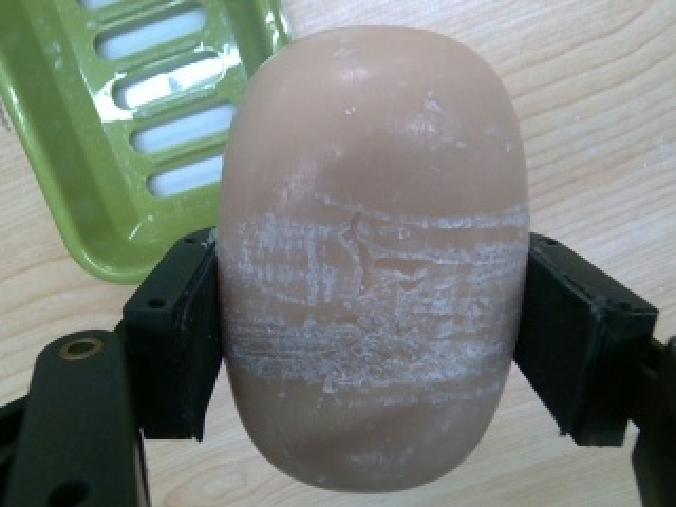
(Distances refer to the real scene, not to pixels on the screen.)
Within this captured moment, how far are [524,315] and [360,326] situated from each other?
3.3 cm

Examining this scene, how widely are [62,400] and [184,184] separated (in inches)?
5.18

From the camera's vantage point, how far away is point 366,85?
0.204 feet

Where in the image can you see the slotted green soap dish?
(144, 117)

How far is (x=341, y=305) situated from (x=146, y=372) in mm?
30

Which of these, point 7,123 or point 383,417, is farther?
point 7,123

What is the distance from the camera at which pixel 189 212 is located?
17.7 cm

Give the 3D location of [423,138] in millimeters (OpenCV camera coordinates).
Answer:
(11, -16, 62)

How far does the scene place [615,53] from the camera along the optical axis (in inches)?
6.93

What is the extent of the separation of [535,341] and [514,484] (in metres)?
0.18

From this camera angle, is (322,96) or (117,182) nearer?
(322,96)

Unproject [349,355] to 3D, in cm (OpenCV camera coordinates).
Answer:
(0.2, 1.6, 7.0)

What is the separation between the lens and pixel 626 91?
0.590 feet

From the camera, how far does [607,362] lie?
67mm

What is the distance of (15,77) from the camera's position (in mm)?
139

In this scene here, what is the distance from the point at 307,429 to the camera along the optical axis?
7.3 centimetres

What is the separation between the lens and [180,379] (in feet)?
0.22

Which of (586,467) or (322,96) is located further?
(586,467)

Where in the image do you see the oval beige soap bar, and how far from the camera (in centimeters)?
[372,254], 6.5 centimeters
